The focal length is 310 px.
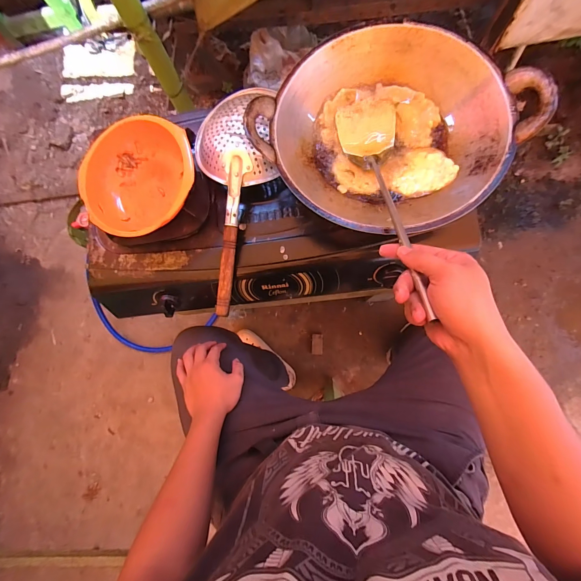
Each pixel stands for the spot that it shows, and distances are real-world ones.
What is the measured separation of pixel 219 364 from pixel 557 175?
1.298 m

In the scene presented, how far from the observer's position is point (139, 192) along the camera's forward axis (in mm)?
550

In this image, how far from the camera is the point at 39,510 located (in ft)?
3.465

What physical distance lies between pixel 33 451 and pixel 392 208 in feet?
4.765

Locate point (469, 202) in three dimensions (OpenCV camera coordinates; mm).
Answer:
(236, -116, 402)

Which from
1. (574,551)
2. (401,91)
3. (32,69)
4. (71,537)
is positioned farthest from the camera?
(32,69)

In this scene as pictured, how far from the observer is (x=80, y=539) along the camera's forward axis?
3.364 ft

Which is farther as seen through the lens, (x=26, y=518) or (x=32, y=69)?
(x=32, y=69)

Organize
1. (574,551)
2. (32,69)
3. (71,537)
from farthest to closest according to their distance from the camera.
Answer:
(32,69)
(71,537)
(574,551)

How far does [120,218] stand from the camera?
53.7cm

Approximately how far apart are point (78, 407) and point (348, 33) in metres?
1.373

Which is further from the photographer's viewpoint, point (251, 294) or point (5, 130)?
point (5, 130)

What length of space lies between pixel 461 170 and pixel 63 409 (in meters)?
1.419

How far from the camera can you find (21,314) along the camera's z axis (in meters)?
1.210

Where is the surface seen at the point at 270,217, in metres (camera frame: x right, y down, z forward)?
(-0.035, -0.128, 0.538)

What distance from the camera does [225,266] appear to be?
0.518m

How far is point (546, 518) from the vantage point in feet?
0.865

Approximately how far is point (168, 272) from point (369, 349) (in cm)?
77.3

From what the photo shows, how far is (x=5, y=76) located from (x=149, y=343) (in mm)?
1176

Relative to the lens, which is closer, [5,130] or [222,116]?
[222,116]

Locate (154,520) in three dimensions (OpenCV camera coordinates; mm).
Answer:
(-158, 268, 356)

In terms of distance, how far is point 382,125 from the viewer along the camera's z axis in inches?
18.84

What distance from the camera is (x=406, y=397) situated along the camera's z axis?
50.2 cm
